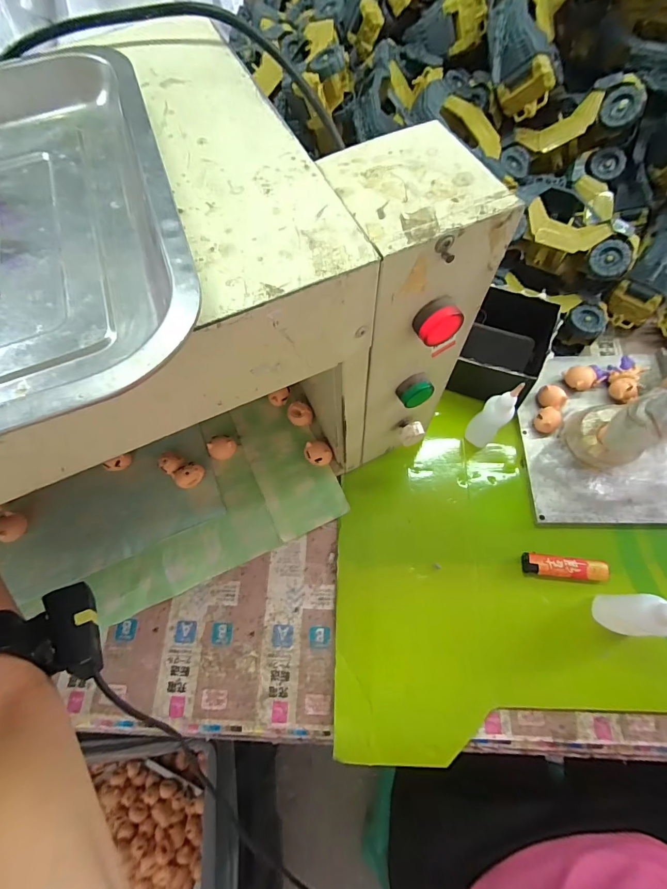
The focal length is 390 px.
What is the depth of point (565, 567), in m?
0.384
